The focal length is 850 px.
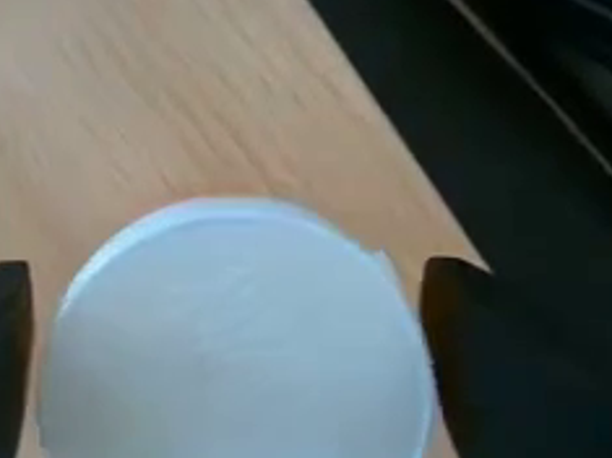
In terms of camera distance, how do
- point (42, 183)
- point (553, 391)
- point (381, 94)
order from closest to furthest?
point (553, 391) < point (42, 183) < point (381, 94)

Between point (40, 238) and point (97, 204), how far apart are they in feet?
0.043

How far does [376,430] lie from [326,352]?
0.011 meters

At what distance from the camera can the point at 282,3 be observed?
158mm

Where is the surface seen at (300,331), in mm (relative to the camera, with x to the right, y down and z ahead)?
(-1, 11, 97)

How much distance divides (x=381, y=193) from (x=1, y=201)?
7.4 centimetres

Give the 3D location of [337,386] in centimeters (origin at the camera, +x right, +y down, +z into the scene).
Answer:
(0.3, 1.8, 9.9)

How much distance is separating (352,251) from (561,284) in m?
0.146

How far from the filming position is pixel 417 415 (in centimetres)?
10.1

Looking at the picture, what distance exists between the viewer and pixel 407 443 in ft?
0.331

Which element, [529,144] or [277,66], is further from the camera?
[529,144]

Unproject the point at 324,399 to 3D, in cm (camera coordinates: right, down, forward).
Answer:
(0.2, 1.9, 9.9)

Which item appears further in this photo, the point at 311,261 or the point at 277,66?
the point at 277,66

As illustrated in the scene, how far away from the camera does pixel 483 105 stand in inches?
8.65

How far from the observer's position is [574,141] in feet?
0.736

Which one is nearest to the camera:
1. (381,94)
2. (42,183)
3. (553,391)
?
(553,391)

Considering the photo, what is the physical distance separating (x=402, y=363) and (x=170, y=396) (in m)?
0.026

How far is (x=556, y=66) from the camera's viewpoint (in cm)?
20.8

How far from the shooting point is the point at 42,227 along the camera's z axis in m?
0.159

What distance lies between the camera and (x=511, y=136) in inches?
8.74

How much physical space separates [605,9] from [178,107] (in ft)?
0.268

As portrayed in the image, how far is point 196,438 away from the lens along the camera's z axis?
9.7 cm
